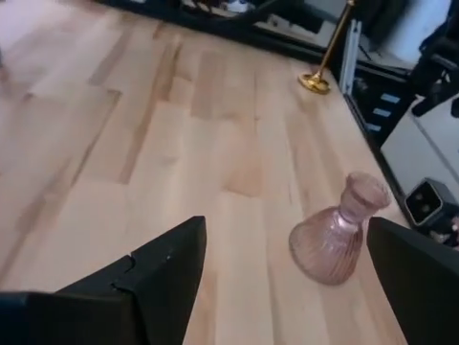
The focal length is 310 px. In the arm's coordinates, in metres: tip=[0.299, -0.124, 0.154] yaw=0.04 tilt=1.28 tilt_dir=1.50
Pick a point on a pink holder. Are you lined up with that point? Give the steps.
Pink holder: pixel (340, 235)
Where the gripper would land if it went straight down: below the picture
Error right in the picture ≈ 0.097 m
Error up in the picture ≈ 0.106 m
Picture right, in the arm's axes = (cos(yaw), sin(yaw)) = (cos(0.04), sin(0.04)) = (0.999, 0.040)
Picture up, in the arm's axes = (-sin(yaw), cos(yaw)) = (-0.040, 0.999)
Move = error right × picture right + error up × picture up = 0.097 × (0.999, 0.040) + 0.106 × (-0.040, 0.999) = (0.093, 0.110) m
Target = tip + move = (0.299, -0.124) + (0.093, 0.110) = (0.392, -0.014) m
Distance to move = √(0.093² + 0.110²) = 0.144 m
Lined up (within 0.02 m)? 0.144 ≥ 0.02, so no
